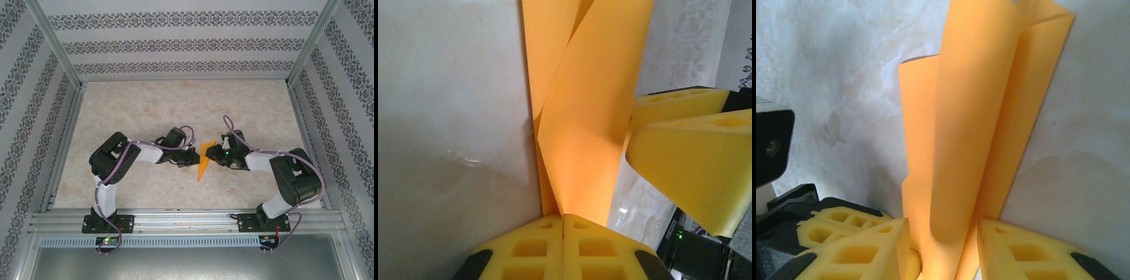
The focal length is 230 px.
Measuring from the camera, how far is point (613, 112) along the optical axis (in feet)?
0.318

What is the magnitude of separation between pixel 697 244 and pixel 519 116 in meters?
0.365

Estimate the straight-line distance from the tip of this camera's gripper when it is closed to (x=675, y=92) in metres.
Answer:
0.094

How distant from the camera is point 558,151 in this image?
8.4cm

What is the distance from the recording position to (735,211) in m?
0.064

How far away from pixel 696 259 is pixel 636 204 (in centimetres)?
21.1

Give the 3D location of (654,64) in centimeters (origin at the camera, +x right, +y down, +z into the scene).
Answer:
(6.3, -5.2, 15.4)

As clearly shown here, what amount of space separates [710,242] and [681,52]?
0.277 meters

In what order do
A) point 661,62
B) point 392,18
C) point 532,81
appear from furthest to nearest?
point 661,62, point 532,81, point 392,18

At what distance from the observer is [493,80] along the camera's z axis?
0.199ft

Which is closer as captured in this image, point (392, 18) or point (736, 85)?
point (392, 18)

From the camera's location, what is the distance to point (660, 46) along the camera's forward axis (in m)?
0.156

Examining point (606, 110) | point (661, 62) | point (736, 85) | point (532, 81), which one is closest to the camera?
point (532, 81)

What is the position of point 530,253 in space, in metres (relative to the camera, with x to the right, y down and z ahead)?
(-0.010, 0.036, 0.073)

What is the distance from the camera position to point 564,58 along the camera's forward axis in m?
0.078

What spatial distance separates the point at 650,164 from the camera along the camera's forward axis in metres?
0.077

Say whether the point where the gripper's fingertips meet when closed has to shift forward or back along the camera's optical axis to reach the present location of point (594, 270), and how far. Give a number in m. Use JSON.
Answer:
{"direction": "back", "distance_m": 0.034}

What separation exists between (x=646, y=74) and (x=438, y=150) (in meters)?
0.133

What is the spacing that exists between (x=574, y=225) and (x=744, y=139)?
0.058 meters

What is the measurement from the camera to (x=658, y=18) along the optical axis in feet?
0.471

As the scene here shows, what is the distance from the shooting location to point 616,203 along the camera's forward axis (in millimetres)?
152

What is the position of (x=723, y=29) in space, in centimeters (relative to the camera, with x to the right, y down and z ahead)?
(26.7, -18.5, 37.5)

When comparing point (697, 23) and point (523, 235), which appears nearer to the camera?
point (523, 235)

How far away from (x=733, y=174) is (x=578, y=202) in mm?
56

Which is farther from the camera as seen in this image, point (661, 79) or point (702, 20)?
point (702, 20)

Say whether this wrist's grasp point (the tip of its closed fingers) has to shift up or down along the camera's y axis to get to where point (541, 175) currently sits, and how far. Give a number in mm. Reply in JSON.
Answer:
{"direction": "up", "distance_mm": 22}

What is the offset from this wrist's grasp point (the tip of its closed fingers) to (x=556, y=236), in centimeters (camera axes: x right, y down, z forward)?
(-0.2, -0.4, -2.2)
